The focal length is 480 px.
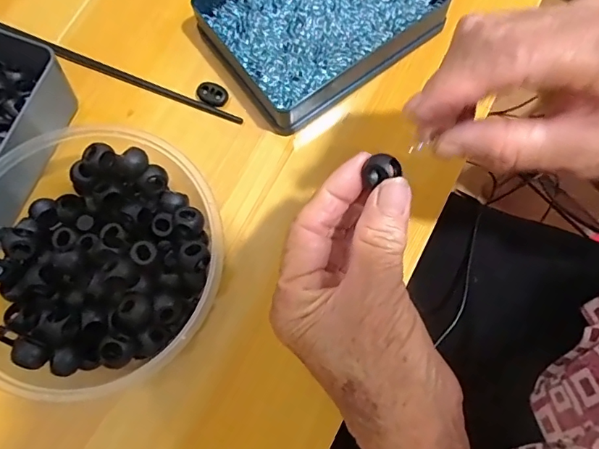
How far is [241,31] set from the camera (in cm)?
33.4

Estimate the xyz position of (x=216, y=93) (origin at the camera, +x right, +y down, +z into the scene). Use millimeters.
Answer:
(-57, -90, 335)

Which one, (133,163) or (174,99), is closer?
(133,163)

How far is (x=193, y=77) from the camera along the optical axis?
33.9cm

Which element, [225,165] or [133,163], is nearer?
[133,163]

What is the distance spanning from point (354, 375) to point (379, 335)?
0.063 ft

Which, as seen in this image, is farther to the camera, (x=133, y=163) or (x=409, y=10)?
(x=409, y=10)

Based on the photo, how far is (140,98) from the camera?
1.127 feet

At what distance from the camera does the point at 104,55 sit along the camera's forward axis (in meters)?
0.344

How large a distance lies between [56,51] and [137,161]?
0.138 m

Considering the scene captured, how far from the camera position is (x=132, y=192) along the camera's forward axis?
0.285 m

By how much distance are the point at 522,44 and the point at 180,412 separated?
0.260 m

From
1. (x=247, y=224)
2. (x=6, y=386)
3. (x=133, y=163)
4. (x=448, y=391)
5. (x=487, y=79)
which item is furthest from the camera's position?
(x=247, y=224)

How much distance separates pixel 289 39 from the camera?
0.329 metres

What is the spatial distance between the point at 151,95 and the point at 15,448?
241 mm

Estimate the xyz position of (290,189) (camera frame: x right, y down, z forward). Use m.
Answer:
(-0.006, -0.023, 0.317)

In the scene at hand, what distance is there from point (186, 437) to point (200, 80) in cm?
23.2

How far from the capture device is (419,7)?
1.059ft

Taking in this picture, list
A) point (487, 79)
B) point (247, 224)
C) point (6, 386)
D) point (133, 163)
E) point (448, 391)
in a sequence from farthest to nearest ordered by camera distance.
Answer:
point (247, 224) → point (133, 163) → point (6, 386) → point (448, 391) → point (487, 79)

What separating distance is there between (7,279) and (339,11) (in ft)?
0.870

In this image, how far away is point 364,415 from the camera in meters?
0.192

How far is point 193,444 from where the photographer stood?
282 mm

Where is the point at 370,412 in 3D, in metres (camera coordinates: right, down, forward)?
(0.028, 0.075, 0.189)
